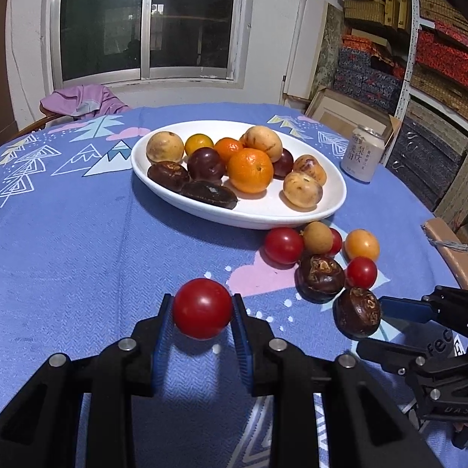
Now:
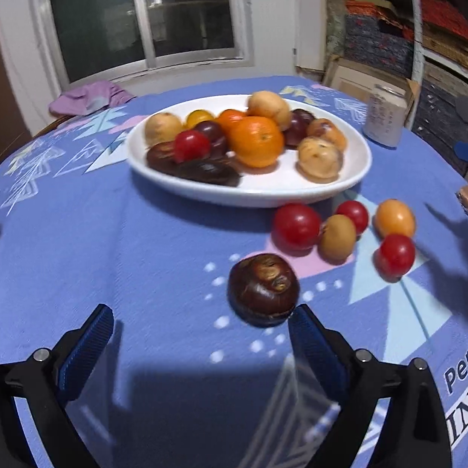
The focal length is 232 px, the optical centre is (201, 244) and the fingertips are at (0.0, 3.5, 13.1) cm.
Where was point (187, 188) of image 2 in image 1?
[190, 206]
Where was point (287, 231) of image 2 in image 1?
[275, 249]
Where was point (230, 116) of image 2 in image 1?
[228, 144]
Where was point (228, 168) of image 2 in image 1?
[227, 192]
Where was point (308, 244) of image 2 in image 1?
[292, 260]
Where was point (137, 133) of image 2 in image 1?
[141, 147]
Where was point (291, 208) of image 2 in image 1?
[280, 231]
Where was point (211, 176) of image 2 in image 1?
[212, 198]
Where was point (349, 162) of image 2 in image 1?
[327, 195]
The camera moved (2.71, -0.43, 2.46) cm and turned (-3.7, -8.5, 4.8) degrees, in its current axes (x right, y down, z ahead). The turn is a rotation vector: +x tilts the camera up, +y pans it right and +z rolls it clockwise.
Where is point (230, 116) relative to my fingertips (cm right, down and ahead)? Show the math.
Same point in image 1: (228, 144)
Lens distortion: significant, but it mostly cancels in the depth
Without the rotation = (228, 144) rotated by (3.7, 8.5, -4.8) degrees = (255, 119)
Disparity in x = 255 - 230 = 25 px
Pixels from centre = 255 - 201 = 54 px
Depth = (focal length * move right - pixels from centre * move ahead) / disparity = (232 * 2.71 - 54 * 2.46) / 25 = (628.72 - 132.84) / 25 = 495.88 / 25 = 19.8 cm
Right of the camera ~ 2.8 cm
Down from the camera ~ -12.3 cm
Offset = (right, down, depth) - fingertips = (2.8, -12.3, 19.8) - (0.0, 3.5, 13.1) = (2.8, -15.8, 6.7) cm
Between the fingers? no
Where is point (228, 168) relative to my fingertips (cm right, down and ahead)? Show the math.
Same point in image 1: (227, 192)
Lens distortion: small
Without the rotation = (227, 192) rotated by (3.7, 8.5, -4.8) degrees = (258, 171)
Disparity in x = 258 - 228 = 30 px
Pixels from centre = 258 - 201 = 57 px
Depth = (focal length * move right - pixels from centre * move ahead) / disparity = (232 * 2.71 - 57 * 2.46) / 30 = (628.72 - 140.22) / 30 = 488.5 / 30 = 16.3 cm
Right of the camera ~ 1.9 cm
Down from the camera ~ -5.6 cm
Offset = (right, down, depth) - fingertips = (1.9, -5.6, 16.3) - (0.0, 3.5, 13.1) = (1.9, -9.1, 3.2) cm
Between the fingers? no
